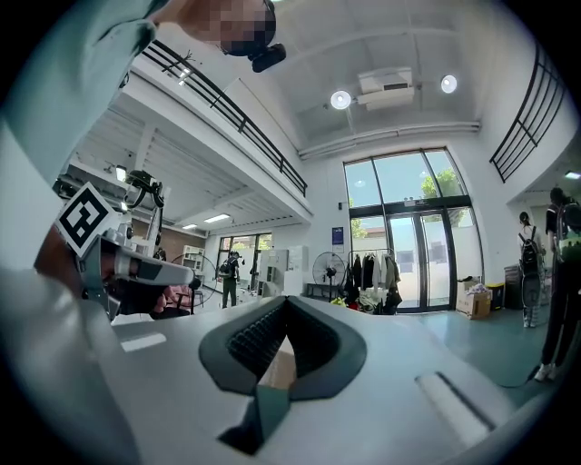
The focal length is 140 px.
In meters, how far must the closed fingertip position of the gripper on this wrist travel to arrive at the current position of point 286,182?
2.717

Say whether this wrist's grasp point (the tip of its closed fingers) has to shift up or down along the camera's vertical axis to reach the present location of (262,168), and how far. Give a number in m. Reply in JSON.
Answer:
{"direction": "up", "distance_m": 1.074}

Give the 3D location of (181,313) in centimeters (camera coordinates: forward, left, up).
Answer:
(157.3, 172.0, -132.4)

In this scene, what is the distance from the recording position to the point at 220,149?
5.008 ft

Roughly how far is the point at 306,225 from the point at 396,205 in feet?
8.164

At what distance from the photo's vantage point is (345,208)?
11.174ft

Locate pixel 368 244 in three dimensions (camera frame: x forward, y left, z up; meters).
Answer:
(3.122, -1.934, -0.386)

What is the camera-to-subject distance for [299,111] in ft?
11.181

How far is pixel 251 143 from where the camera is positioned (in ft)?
7.394

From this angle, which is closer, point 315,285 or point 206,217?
point 315,285

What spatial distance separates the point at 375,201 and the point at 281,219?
9.073 ft

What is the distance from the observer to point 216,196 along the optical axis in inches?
119.80

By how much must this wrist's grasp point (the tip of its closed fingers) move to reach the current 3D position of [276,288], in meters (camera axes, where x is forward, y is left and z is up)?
(3.192, 0.364, -1.459)

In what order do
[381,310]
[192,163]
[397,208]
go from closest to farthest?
[192,163]
[381,310]
[397,208]

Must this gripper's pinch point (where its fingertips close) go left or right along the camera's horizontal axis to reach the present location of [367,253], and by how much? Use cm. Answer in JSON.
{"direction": "right", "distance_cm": 175.2}

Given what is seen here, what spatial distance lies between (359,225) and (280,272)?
241.3 cm

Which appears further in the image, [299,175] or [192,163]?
[299,175]

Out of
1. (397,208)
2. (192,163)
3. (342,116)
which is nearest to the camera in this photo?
(192,163)

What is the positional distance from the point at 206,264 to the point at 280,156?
5.223 m

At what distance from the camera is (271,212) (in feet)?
12.497

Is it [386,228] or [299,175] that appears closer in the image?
[386,228]

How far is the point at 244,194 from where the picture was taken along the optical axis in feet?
8.295

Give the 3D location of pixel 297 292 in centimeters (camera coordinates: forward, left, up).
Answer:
(295.3, -14.7, -146.5)

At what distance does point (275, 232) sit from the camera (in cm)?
434.3

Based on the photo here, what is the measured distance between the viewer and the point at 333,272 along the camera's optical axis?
248.1cm

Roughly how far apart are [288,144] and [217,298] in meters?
5.576

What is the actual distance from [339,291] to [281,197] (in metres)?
2.417
